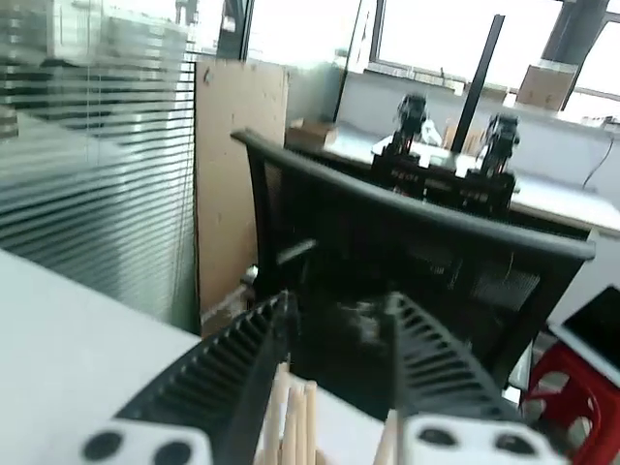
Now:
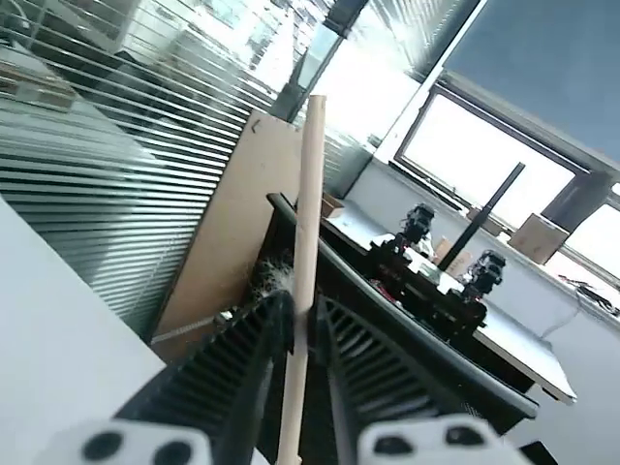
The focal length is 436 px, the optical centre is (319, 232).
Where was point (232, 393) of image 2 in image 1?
on the gripper
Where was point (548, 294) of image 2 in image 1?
[575, 138]
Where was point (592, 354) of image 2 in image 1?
out of view
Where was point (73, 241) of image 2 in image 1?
[80, 257]
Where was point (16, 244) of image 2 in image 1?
[2, 274]
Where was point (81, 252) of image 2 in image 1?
[93, 264]
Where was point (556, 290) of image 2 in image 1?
[582, 132]
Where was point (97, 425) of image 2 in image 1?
on the gripper
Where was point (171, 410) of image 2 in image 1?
on the gripper
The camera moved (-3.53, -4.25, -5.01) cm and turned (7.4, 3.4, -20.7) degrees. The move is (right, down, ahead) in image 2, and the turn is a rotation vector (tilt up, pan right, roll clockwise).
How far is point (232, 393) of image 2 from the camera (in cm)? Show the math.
Match in image 1: it moves with the camera, so can't triangulate
Depth by eye ≈ 9.3 cm
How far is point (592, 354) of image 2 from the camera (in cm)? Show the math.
Match in image 1: out of view, so can't triangulate
Depth by eye ≈ 174.7 cm
